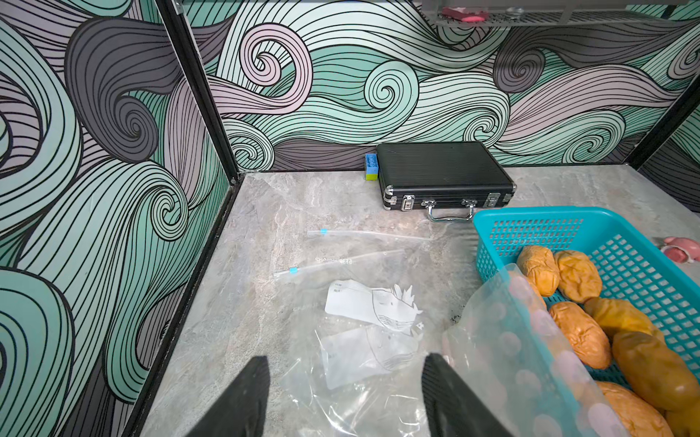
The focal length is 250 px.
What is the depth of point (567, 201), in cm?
61.4
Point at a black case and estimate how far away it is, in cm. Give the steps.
Position in the image: (450, 175)
Endpoints: (378, 177), (507, 174)
Span in pixels = sqrt((507 - 378)**2 + (177 - 174)**2) = 129 px
True span ~ 30.2 cm
Depth = focal length * true span / span in pixels = 250 * 30.2 / 129 = 58.5 cm
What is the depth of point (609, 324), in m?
0.369
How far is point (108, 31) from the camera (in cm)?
36.1
